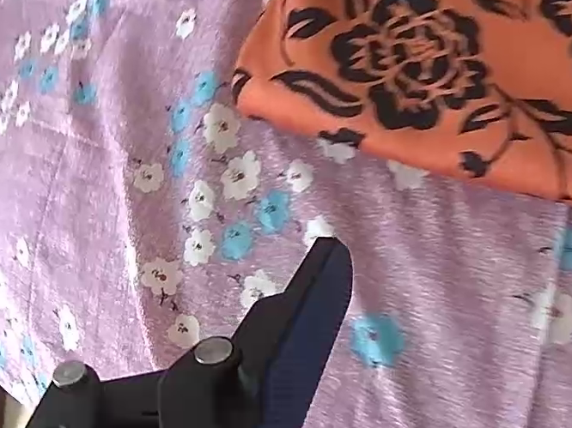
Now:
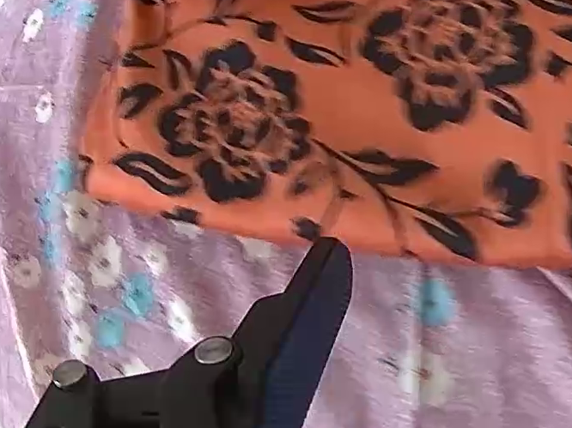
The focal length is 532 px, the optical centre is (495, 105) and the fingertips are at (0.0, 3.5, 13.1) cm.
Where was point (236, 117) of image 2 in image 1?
[414, 52]
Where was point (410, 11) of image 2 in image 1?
out of view
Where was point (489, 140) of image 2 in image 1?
out of view
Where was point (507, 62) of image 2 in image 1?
out of view
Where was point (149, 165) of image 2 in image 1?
[317, 84]
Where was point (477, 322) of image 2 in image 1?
out of view
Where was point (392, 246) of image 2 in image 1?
[551, 190]
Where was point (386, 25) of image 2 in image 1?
out of view
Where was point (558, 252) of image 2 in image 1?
out of view
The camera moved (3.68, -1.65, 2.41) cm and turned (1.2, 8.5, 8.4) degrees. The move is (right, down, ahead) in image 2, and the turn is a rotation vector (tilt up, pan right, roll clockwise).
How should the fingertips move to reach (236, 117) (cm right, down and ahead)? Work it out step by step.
Same point in image 1: (414, 52)
Lens distortion: too large to triangulate
Estimated depth: about 21.2 cm
Right of the camera: about -11.3 cm
Down from the camera: about 0.5 cm
Offset = (right, down, depth) - fingertips = (-11.3, 0.5, 21.2) - (0.0, 3.5, 13.1) = (-11.3, -3.0, 8.1) cm
Is that point where the fingertips would close? no
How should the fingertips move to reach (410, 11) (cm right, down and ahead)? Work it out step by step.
Same point in image 1: out of view, so can't triangulate
Estimated depth: about 23.8 cm
Right of the camera = (x - centre x) * depth / focal length = (410 - 495) * 23.8 / 532 = -3.8 cm
Down from the camera = (y - centre y) * depth / focal length = (11 - 105) * 23.8 / 532 = -4.2 cm
Offset = (right, down, depth) - fingertips = (-3.8, -4.2, 23.8) - (0.0, 3.5, 13.1) = (-3.8, -7.7, 10.7) cm
Is that point where the fingertips would close? no
